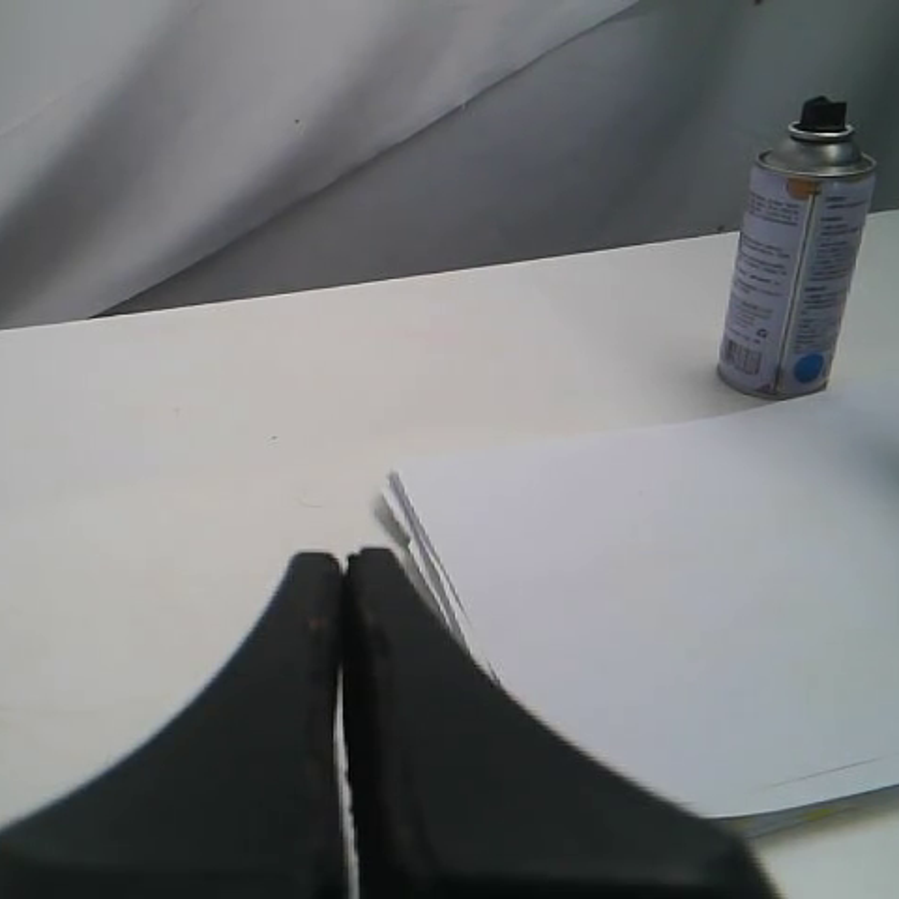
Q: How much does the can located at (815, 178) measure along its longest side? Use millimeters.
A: Looks like 162 mm.
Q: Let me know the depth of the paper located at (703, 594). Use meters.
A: It's 0.393 m away.
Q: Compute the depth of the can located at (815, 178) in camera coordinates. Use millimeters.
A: Depth: 470 mm.
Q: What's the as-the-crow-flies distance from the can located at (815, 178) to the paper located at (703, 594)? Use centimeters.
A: Around 22.7 cm, point to point.
